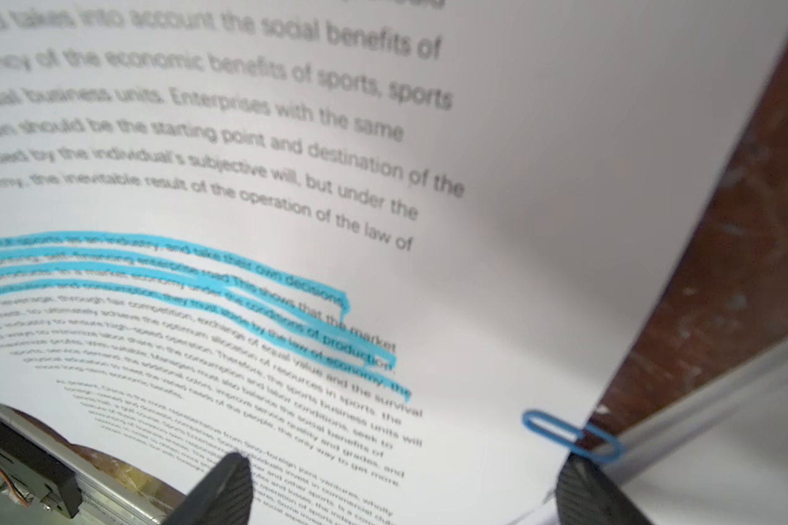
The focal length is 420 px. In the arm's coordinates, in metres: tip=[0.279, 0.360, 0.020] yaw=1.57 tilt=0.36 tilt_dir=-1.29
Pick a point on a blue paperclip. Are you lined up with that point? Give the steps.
Blue paperclip: at (533, 414)
Going straight down, the gripper lands at: (421, 425)
Offset right in the picture ≈ 0.025 m
Offset up in the picture ≈ 0.016 m
Picture right, in the arm's axes = (cos(yaw), sin(yaw)) = (cos(1.57), sin(1.57)) = (0.001, 1.000)
Picture up, in the arm's axes = (-sin(yaw), cos(yaw)) = (-1.000, 0.001)
Move = offset right * picture right + offset up * picture up = 0.025 * (0.001, 1.000) + 0.016 * (-1.000, 0.001) = (-0.016, 0.025) m
Goal = tip + move = (0.279, 0.360) + (-0.016, 0.025) = (0.263, 0.385) m
Length of the move = sqrt((-0.016)^2 + 0.025^2) = 0.030 m
Lined up (within 0.02 m)? 0.030 >= 0.02, so no
